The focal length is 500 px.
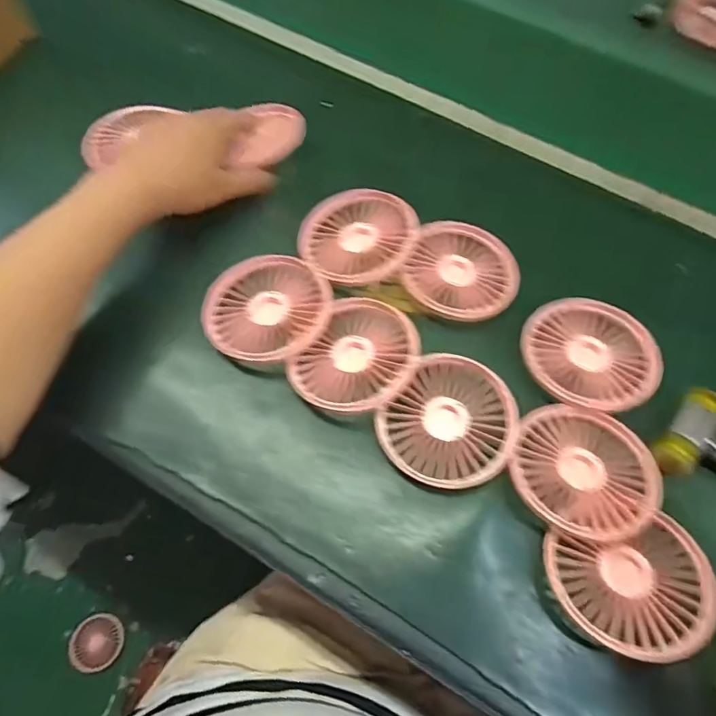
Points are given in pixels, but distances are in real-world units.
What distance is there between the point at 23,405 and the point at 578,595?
33.5cm

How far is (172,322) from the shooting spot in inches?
16.75

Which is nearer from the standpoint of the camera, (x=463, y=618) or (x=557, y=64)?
(x=463, y=618)

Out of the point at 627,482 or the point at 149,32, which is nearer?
the point at 627,482

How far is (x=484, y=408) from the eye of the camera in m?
0.338

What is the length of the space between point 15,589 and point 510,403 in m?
0.973

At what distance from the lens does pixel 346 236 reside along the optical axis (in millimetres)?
398

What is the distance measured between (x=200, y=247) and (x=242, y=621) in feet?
1.022

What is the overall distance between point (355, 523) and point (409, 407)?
8.2 cm

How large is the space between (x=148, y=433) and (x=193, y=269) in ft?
0.509

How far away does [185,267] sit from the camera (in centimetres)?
42.6

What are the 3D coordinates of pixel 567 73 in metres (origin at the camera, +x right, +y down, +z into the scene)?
(0.248, -0.337, 0.596)

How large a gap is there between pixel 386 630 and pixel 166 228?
33.2cm

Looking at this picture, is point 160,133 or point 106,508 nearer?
point 160,133

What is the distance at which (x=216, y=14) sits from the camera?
0.499m

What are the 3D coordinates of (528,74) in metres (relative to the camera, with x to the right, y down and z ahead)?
(0.207, -0.343, 0.609)

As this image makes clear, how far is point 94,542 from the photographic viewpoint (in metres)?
0.960

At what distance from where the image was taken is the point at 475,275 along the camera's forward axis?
39.3 cm

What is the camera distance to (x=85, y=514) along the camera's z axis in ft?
3.255

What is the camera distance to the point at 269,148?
1.365ft

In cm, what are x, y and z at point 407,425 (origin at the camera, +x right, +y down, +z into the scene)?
(3.3, 4.5, 33.3)

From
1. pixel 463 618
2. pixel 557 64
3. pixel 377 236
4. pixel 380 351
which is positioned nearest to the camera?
pixel 463 618

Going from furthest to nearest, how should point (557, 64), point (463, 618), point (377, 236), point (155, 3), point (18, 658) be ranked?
point (18, 658) > point (557, 64) > point (155, 3) > point (377, 236) > point (463, 618)
